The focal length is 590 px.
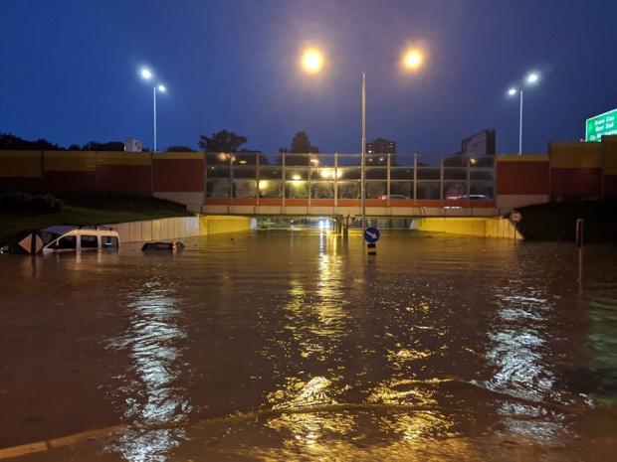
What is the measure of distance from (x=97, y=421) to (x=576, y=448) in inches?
160

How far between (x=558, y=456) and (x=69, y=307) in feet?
30.7

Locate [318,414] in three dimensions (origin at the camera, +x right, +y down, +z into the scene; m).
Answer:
(0.10, 1.71, 5.49)

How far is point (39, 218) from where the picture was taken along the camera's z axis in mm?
31406

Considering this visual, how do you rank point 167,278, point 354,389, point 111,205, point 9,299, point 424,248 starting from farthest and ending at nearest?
point 111,205 → point 424,248 → point 167,278 → point 9,299 → point 354,389

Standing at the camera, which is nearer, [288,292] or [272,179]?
[288,292]

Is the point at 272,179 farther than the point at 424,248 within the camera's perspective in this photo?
Yes

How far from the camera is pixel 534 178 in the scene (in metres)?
49.5

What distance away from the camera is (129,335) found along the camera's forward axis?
881 cm

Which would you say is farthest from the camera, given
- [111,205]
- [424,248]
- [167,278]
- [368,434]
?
[111,205]

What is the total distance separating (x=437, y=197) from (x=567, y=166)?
10864 millimetres

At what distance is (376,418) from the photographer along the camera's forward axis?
5383 mm

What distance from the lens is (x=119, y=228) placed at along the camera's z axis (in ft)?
106

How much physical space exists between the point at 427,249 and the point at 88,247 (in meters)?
17.5

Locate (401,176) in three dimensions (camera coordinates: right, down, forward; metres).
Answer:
(7.86, -4.62, 49.97)

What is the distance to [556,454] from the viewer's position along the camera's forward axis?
4605mm

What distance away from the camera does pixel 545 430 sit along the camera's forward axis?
16.8 feet

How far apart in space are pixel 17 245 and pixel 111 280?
37.0 ft

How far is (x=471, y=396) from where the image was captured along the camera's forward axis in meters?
6.01

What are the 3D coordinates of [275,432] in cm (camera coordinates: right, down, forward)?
(-28, 172, 505)

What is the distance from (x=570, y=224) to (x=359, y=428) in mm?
41428

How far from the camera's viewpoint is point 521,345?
8.30 meters

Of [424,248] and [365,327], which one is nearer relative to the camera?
[365,327]
